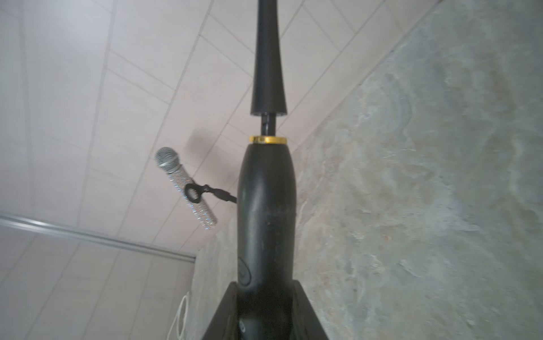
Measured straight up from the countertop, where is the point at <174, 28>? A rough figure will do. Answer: Roughly 36cm
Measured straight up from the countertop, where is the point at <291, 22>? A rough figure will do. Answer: Roughly 19cm
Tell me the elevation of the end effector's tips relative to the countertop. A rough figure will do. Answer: Roughly 24cm
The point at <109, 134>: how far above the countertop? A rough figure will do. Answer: Roughly 42cm
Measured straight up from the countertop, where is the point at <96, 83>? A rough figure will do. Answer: Roughly 46cm
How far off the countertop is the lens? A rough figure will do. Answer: Roughly 31cm
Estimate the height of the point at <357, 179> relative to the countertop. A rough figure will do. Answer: Roughly 0cm
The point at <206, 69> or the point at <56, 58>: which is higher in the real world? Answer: The point at <56, 58>
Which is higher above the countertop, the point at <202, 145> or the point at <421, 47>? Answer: The point at <202, 145>
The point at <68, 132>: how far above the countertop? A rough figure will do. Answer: Roughly 50cm
